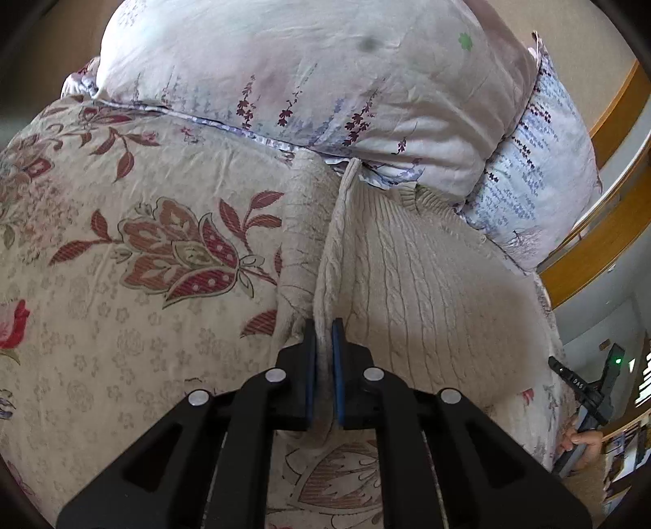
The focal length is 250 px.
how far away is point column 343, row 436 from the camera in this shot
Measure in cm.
10.4
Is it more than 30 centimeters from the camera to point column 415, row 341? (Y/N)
N
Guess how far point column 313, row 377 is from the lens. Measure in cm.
8.1
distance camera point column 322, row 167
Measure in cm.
18.7
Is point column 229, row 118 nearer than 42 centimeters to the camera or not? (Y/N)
Y
